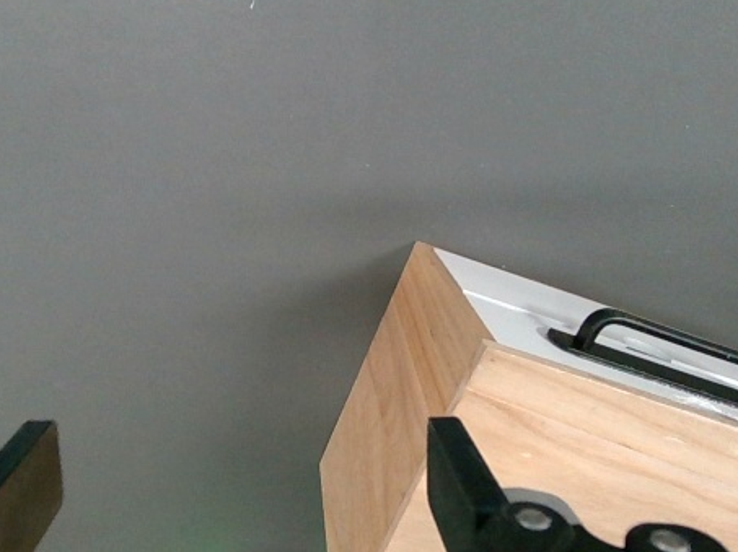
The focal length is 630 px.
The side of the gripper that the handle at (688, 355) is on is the right.
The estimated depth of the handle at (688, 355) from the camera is nineteen inches.
